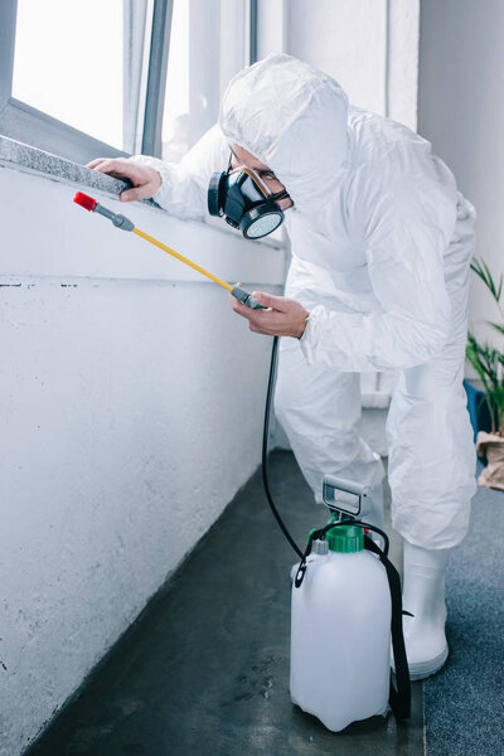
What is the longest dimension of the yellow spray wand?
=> 0.38 meters
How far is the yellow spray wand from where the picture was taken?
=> 1.53 meters
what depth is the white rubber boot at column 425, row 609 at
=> 1.84 meters
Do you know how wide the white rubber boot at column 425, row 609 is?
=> 0.09 meters
